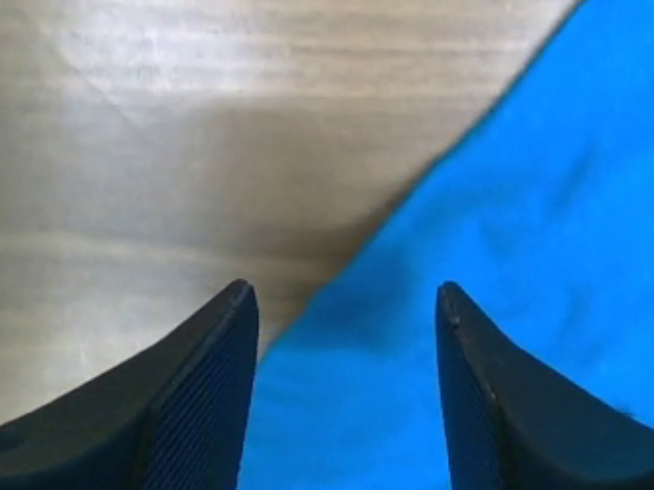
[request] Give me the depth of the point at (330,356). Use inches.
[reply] 7 in
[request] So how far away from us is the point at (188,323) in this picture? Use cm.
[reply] 12 cm
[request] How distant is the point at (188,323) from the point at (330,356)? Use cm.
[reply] 7 cm
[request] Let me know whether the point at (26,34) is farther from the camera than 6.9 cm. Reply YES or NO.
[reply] YES
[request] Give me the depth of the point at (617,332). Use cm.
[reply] 18 cm
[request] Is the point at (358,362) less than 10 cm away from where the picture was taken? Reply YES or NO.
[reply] NO
